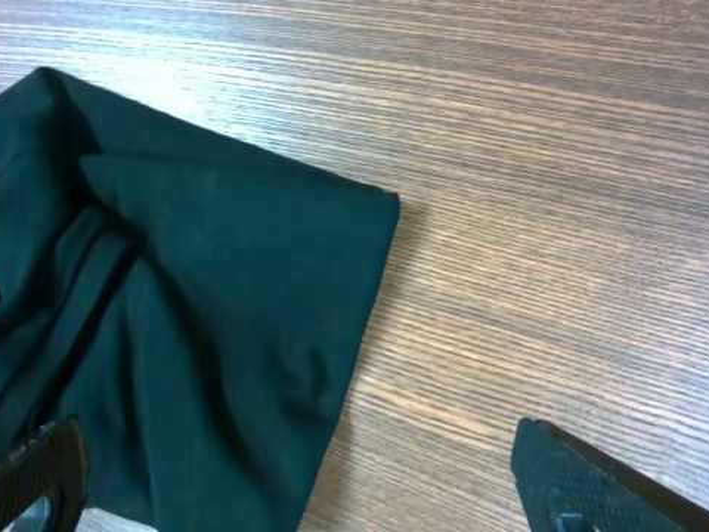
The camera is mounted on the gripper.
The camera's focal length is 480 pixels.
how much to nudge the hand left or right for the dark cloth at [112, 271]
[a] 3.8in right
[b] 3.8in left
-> [b] 3.8in left
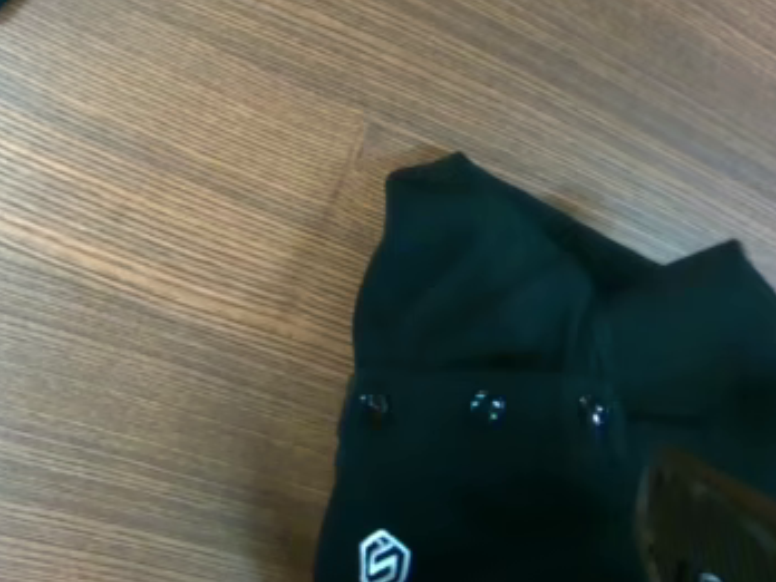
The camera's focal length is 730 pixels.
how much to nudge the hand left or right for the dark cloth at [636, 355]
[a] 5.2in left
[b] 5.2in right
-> [b] 5.2in right
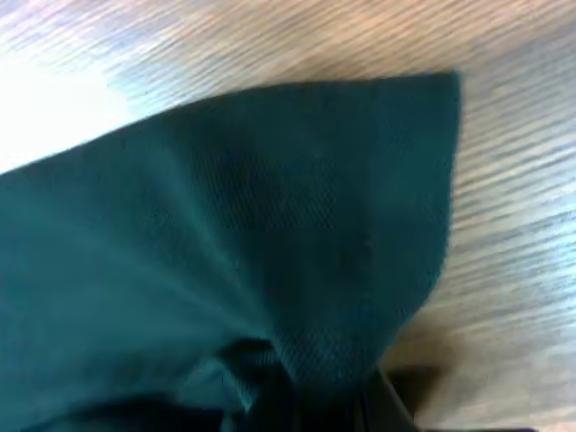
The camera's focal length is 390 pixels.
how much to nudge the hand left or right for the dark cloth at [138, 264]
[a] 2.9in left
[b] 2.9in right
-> [a] 2.9in left
